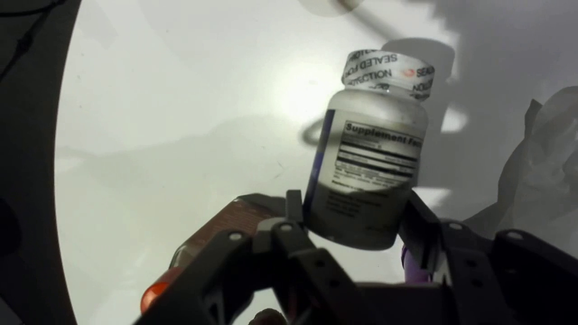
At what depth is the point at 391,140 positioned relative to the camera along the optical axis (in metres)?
0.132

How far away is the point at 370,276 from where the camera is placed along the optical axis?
252 mm

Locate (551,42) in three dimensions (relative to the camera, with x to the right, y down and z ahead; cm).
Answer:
(14.0, -6.6, 17.8)

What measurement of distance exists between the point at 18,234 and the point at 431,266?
1.373ft

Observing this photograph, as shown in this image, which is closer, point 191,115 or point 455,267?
point 455,267

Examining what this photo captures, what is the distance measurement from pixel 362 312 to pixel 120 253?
31.2 centimetres

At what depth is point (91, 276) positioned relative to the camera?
1.132 ft

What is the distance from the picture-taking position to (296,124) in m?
0.233

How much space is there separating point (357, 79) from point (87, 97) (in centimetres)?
24.0

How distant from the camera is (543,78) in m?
0.184

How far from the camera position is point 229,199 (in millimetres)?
267

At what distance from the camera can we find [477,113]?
19.9cm

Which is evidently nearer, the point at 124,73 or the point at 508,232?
the point at 508,232

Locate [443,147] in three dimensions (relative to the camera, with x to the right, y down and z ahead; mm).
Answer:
(96, -11, 210)

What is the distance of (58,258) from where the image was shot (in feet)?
1.154

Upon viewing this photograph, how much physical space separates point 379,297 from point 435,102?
0.150m

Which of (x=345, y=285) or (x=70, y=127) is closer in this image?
(x=345, y=285)
